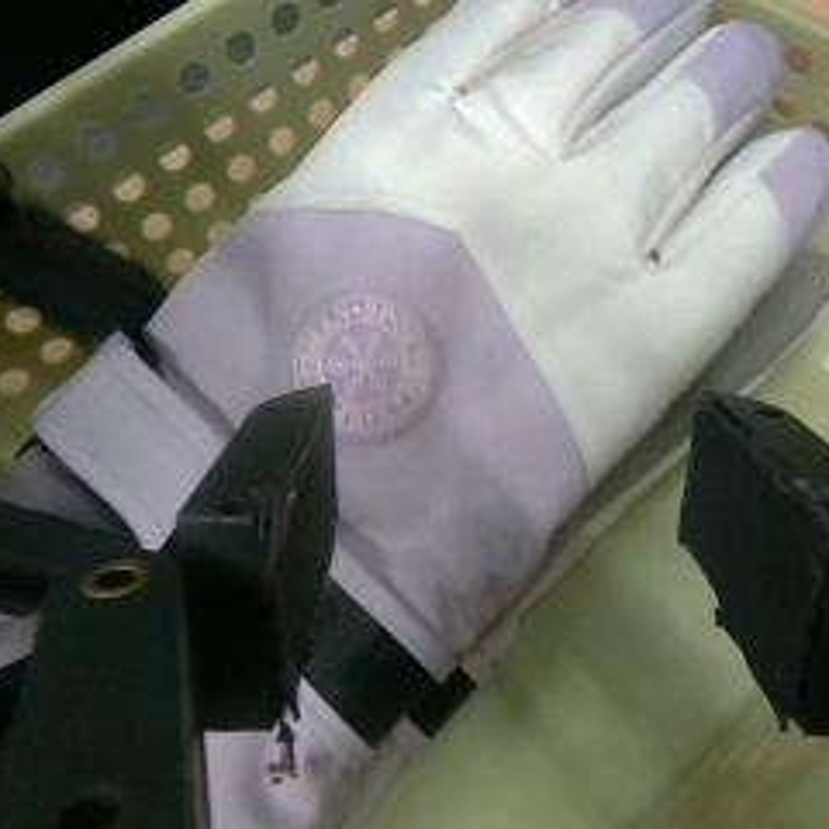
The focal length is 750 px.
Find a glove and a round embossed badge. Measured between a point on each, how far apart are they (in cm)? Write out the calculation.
Glove: pixel (506, 260), depth ≈ 15.2 cm
Round embossed badge: pixel (364, 340), depth ≈ 14.6 cm
Difference across the image ≈ 3.3 cm
Depth difference = 15.2 - 14.6 = 0.6 cm
Total distance = sqrt(difference across the image^2 + depth difference^2) = sqrt(3.3^2 + 0.6^2) = 3.4 cm
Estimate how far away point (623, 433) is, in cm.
14.8
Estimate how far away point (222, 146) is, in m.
0.212
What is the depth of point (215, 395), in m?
0.152
